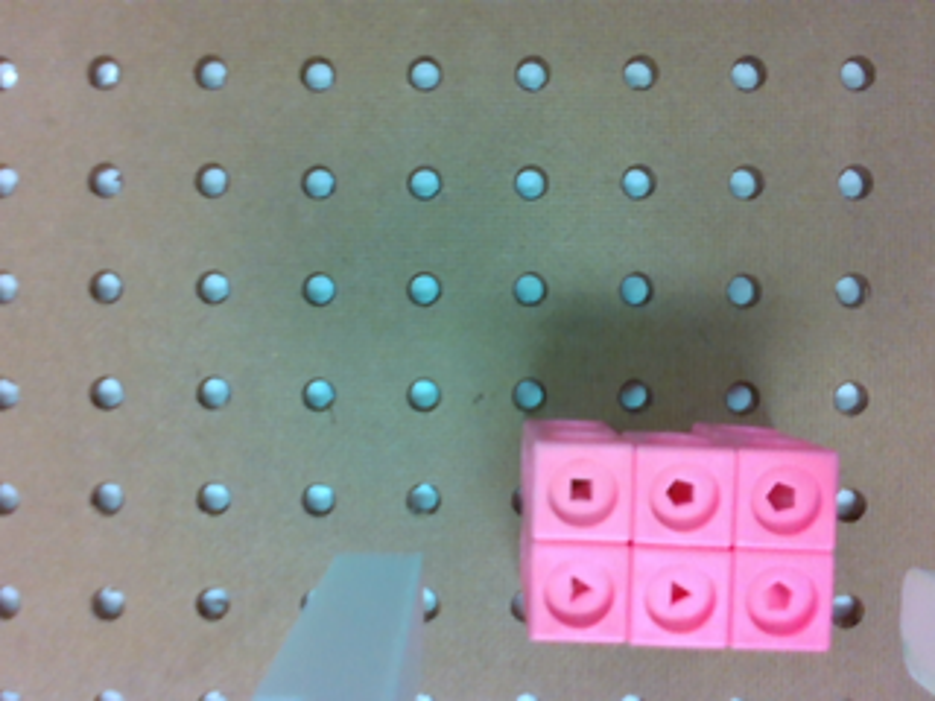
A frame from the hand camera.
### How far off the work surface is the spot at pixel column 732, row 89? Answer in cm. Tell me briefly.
It's 0.0 cm up.

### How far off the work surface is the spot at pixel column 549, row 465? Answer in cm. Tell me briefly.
It's 4.0 cm up.

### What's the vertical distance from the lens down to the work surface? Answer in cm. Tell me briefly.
The camera is at 21.4 cm.

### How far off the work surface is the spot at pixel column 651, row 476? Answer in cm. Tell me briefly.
Its height is 4.0 cm.

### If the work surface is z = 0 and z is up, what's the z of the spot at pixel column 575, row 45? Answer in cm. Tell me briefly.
Its height is 0.0 cm.

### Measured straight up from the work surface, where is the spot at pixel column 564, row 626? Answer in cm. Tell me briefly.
Its height is 4.0 cm.

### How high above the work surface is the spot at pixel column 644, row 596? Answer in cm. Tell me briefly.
Its height is 4.0 cm.

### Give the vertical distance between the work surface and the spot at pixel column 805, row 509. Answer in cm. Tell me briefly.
Its height is 3.8 cm.

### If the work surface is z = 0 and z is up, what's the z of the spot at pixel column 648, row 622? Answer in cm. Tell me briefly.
It's 4.0 cm up.

